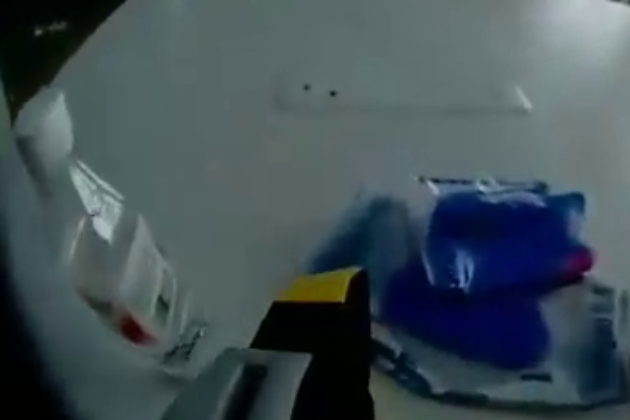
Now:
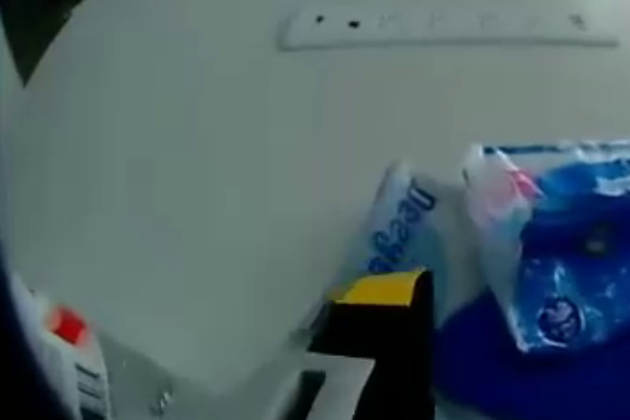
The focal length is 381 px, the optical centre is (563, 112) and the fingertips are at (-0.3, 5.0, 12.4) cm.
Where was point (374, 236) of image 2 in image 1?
[341, 234]
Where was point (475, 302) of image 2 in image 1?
[408, 266]
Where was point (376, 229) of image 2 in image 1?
[343, 229]
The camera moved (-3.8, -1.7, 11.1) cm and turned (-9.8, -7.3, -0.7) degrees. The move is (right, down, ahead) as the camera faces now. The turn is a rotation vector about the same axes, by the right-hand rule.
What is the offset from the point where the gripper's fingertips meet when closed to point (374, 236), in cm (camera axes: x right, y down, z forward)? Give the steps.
Same point in image 1: (341, 234)
Lens distortion: too large to triangulate
Depth ≈ 13.3 cm
Right of the camera ≈ -7.5 cm
Down from the camera ≈ 4.9 cm
Offset = (right, down, depth) - fingertips = (-7.5, 4.9, 13.3) - (-0.3, 5.0, 12.4) = (-7.2, -0.1, 0.9) cm
Would the fingertips close on that exact spot? no
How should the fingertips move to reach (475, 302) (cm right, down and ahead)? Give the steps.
Same point in image 1: (408, 266)
Lens distortion: large, but it mostly cancels out here
With the camera's turn undone = (408, 266) rotated by (9.8, 7.3, 0.7) degrees = (467, 188)
Disparity in y = 188 - 302 = -114 px
Pixels from centre = 188 - 112 = 76 px
Depth = (focal length · move down - pixels from centre · move ahead) / disparity = (381 · (-1.7) - 76 · 11.1) / (-114) = (-647.7 - 843.6) / (-114) = -1491.3 / (-114) = 13.1 cm
Right of the camera ≈ -3.4 cm
Down from the camera ≈ 7.3 cm
Offset = (right, down, depth) - fingertips = (-3.4, 7.3, 13.1) - (-0.3, 5.0, 12.4) = (-3.1, 2.3, 0.7) cm
Would the fingertips close on that exact spot? no
